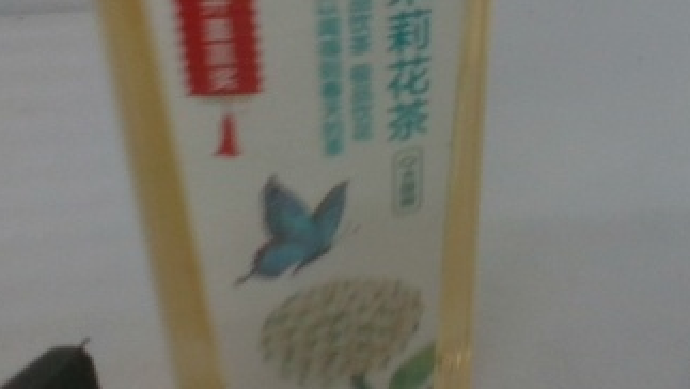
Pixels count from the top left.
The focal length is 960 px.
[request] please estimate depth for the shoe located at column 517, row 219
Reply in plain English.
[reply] There isn't a shoe in this view.
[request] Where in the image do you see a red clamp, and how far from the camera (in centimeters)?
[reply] I can't spot any red clamp.
[request] Locate a tea bottle and estimate the distance from the camera (centimeters).
[reply] column 300, row 142, 14.5 cm
